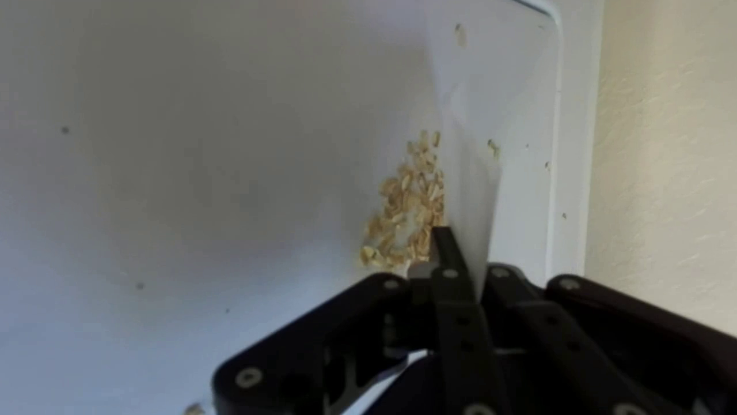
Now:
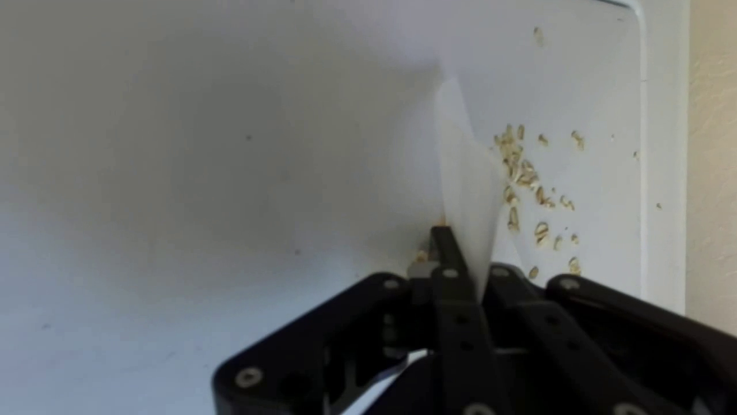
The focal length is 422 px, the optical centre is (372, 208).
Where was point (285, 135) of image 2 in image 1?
[129, 131]
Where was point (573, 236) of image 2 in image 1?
hidden
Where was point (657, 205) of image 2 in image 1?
[563, 215]
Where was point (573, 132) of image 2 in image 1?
[490, 141]
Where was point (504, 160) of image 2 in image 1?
[419, 170]
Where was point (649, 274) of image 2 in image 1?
hidden
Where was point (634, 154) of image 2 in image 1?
[546, 165]
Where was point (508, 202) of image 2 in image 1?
[419, 215]
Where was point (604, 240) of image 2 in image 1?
[514, 251]
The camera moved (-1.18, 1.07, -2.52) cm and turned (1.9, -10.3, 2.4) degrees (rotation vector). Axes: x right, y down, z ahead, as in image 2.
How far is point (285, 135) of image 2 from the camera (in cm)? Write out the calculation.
Same point in image 1: (129, 131)
Lens distortion: small
With the camera's turn undone = (129, 131) rotated by (-1.9, 10.3, -2.4) degrees = (220, 159)
Shift in x = 220 - 285 = -65 px
Pixels from centre = 220 - 372 = -152 px
Depth = (focal length × move right - pixels from centre × move ahead) / shift = (422 × (-1.18) - (-152) × (-2.52)) / (-65) = (-497.96 - 383.04) / (-65) = -881 / (-65) = 13.6 cm
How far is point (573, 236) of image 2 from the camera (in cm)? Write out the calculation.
Same point in image 1: hidden, so can't triangulate
Estimated depth ≈ 24.5 cm
